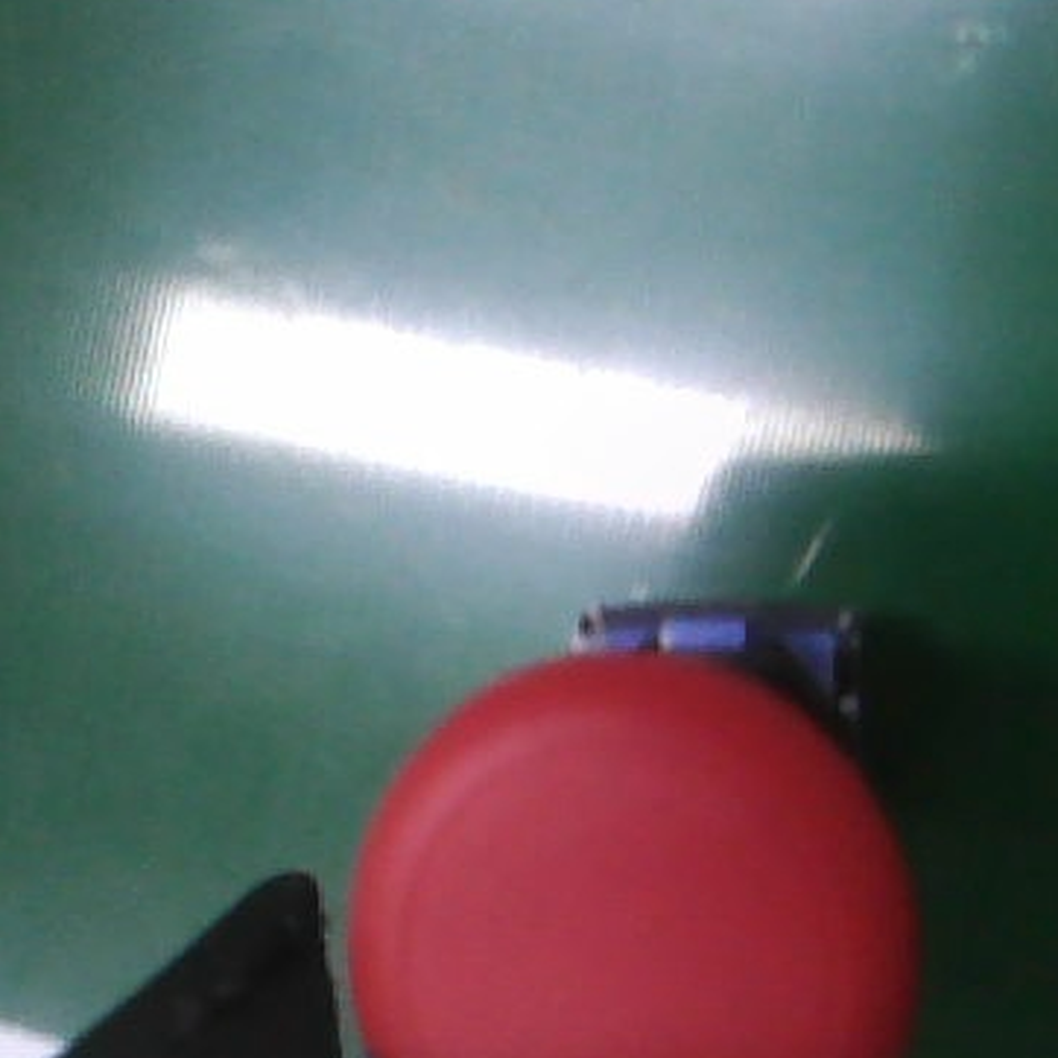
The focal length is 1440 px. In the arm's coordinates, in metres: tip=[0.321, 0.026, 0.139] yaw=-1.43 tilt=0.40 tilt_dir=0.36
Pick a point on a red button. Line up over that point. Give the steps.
Red button: pixel (635, 933)
Going straight down, the gripper lands at: (726, 972)
Offset right in the picture ≈ -0.004 m
Offset up in the picture ≈ 0.009 m
Picture right, in the arm's axes = (cos(yaw), sin(yaw)) = (cos(-1.43), sin(-1.43)) = (0.140, -0.990)
Picture up, in the arm's axes = (-sin(yaw), cos(yaw)) = (0.990, 0.140)
Move = offset right × picture right + offset up × picture up = -0.004 × (0.140, -0.990) + 0.009 × (0.990, 0.140) = (0.008, 0.005) m
Goal = tip + move = (0.321, 0.026) + (0.008, 0.005) = (0.329, 0.031) m
Distance to move = √(0.008² + 0.005²) = 0.009 m
Lined up already (within 0.02 m)? 0.009 < 0.02, so yes
